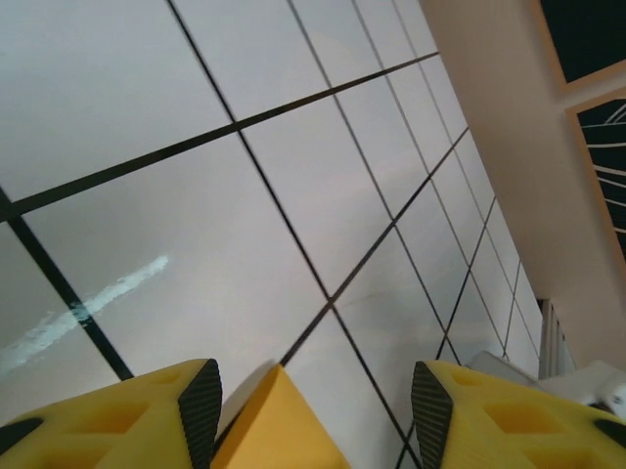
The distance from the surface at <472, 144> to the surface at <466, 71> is 11 cm.
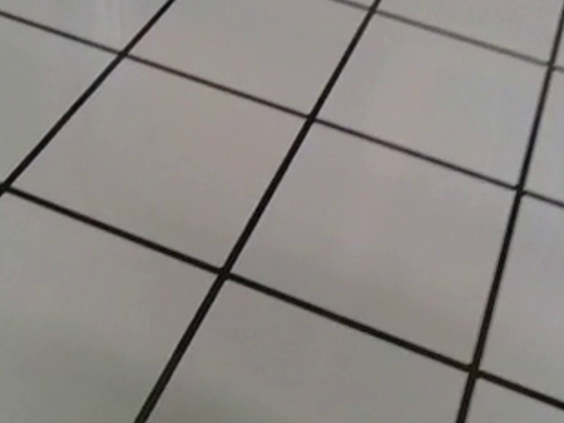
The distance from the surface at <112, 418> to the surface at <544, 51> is 30 cm.
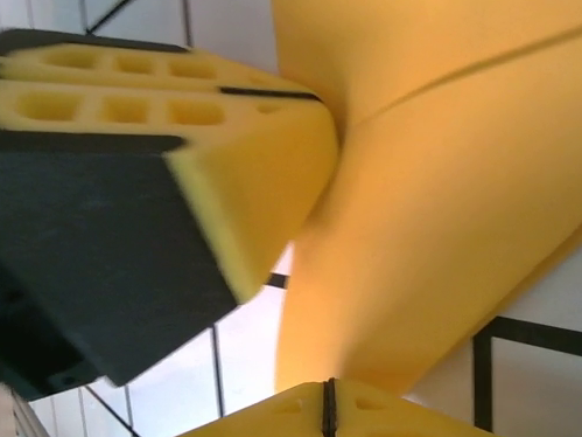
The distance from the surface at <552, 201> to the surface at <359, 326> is 5 cm.
